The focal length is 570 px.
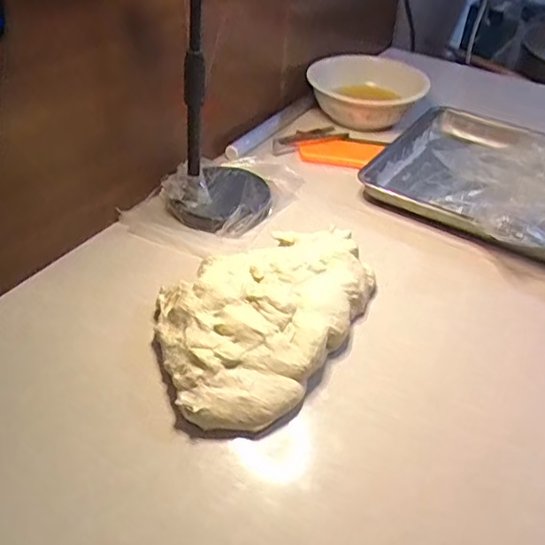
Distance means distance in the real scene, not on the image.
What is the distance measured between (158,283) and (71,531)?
356mm

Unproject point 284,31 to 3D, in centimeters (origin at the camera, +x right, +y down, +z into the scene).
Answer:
(2.4, -48.6, 114.2)

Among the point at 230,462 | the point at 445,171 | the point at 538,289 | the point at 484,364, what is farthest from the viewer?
the point at 445,171

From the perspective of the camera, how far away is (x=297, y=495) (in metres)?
0.595

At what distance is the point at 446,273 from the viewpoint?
89.0 centimetres

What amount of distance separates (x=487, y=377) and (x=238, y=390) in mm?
335

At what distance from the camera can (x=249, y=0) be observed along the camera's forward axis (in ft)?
3.675

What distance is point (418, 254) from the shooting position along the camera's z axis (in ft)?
3.016

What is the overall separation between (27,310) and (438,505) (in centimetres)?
57.3

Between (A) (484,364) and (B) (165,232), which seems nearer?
(A) (484,364)

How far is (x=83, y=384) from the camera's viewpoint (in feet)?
2.261

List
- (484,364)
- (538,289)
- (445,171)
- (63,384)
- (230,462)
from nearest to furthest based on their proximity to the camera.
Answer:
(230,462) < (63,384) < (484,364) < (538,289) < (445,171)

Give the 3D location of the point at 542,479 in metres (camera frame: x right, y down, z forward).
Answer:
(0.303, 0.231, 0.634)

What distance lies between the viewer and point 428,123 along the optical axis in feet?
3.852

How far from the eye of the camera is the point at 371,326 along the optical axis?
2.639ft

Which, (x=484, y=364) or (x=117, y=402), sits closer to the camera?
(x=117, y=402)

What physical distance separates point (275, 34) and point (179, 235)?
0.534m

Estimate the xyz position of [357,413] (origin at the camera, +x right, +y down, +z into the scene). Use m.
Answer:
(0.103, 0.171, 0.685)

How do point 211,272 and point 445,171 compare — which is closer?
point 211,272

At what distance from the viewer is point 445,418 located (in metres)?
0.691

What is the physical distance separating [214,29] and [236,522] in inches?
33.83

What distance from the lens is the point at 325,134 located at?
117.3 centimetres

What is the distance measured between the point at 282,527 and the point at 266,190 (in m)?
0.568
